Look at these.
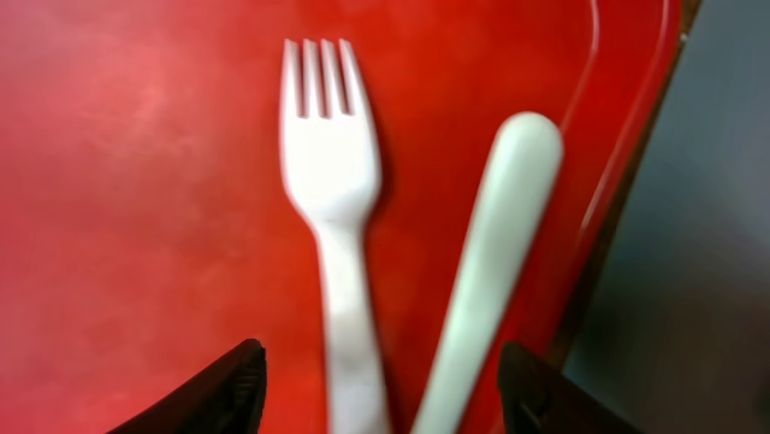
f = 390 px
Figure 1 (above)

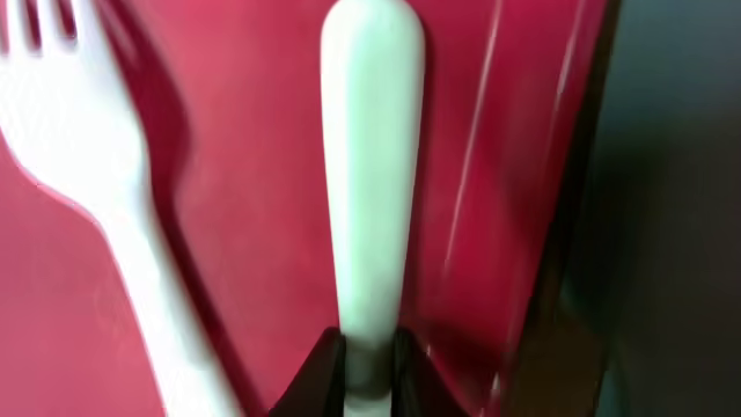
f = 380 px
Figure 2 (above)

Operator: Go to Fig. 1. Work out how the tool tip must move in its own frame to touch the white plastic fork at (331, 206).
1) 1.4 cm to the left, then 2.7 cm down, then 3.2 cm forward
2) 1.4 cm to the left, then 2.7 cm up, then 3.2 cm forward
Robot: 2
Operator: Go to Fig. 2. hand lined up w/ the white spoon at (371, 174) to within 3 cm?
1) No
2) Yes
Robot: 1
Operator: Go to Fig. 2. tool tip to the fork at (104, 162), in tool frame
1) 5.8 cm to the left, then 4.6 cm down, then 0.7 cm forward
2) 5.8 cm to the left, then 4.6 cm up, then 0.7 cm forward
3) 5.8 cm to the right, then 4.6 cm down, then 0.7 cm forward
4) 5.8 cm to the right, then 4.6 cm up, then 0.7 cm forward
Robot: 2
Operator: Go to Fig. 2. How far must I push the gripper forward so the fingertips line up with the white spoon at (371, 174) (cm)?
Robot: 0.7 cm
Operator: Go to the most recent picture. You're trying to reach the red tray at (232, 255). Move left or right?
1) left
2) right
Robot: 1
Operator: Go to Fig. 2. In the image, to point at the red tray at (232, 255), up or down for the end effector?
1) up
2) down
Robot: 1
